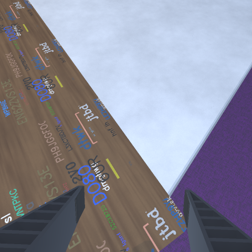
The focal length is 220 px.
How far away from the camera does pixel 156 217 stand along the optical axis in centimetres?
19.8

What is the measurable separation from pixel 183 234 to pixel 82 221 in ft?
2.800

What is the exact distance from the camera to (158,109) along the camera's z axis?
27.2 centimetres

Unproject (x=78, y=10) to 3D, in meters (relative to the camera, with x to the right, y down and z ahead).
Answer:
(-0.086, -0.213, 0.420)

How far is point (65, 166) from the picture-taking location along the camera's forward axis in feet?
0.771

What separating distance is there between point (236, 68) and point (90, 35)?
23.6 cm

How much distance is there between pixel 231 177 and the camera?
41.01 inches

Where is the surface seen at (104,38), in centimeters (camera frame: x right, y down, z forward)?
(-3.3, -14.3, 36.6)

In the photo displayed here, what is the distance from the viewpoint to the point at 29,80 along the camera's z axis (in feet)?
1.030

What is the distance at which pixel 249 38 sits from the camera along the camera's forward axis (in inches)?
13.83

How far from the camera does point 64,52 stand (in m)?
0.347

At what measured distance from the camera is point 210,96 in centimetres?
28.0

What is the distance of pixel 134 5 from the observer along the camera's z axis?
0.426 meters

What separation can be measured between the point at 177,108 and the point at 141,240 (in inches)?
6.04

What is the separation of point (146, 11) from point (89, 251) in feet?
1.298

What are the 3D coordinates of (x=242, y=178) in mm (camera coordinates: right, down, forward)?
(577, 261, 1034)
